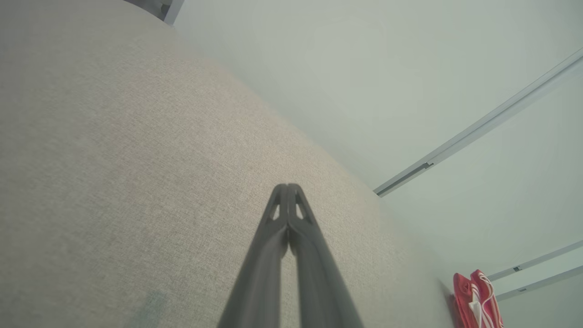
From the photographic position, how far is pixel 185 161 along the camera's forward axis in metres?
0.23

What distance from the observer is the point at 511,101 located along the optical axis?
733 millimetres

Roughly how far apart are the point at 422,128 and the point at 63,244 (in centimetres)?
94.3

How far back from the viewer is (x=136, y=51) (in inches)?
11.02

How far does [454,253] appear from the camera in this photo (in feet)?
3.84

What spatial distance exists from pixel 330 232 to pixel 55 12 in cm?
43.4

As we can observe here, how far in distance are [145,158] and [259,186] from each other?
0.13 meters

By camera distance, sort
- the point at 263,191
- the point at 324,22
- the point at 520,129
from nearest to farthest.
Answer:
the point at 263,191 → the point at 324,22 → the point at 520,129

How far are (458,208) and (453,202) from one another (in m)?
0.05

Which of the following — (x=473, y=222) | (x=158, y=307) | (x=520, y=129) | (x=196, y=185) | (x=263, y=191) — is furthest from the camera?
(x=473, y=222)

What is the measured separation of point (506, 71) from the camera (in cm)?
68.4

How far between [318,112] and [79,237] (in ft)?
2.43

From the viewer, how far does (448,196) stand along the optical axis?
980mm

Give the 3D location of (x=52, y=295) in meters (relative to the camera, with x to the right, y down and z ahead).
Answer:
(-0.141, 0.072, 0.120)

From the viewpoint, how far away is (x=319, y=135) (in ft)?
2.77

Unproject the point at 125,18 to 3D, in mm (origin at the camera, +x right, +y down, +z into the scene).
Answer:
(-245, -228, 312)

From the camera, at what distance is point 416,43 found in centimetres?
65.6

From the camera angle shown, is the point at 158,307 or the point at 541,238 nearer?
the point at 158,307

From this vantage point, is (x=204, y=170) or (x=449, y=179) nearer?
(x=204, y=170)

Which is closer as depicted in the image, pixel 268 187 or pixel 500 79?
pixel 268 187

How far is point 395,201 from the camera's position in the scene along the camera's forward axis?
3.311 feet

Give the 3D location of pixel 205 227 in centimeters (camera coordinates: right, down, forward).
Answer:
(-8.0, 4.9, 20.3)

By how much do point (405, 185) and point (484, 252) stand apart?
0.69 metres
